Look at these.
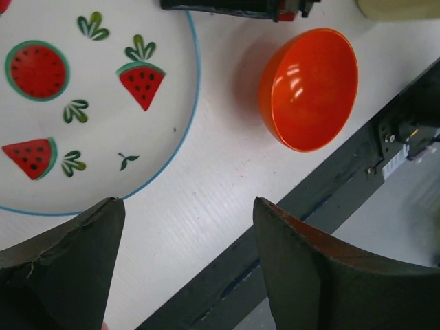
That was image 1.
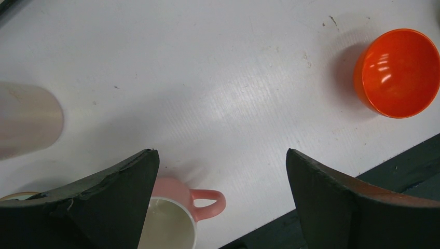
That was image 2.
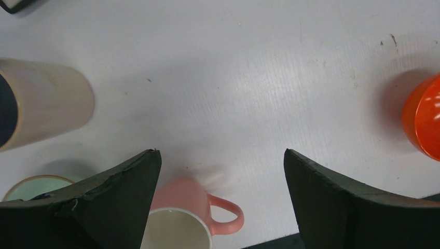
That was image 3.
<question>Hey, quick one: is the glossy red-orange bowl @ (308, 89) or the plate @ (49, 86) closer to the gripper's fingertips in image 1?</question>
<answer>the plate</answer>
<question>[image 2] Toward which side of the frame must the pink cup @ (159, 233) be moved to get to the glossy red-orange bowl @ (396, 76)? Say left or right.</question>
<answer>right</answer>
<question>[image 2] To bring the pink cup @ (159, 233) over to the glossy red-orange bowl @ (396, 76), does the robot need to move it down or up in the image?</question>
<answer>up</answer>
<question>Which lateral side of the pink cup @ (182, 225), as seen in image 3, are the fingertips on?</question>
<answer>right</answer>
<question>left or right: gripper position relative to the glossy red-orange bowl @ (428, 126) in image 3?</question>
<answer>left</answer>
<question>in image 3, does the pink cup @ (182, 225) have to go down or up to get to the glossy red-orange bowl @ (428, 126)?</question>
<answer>up</answer>
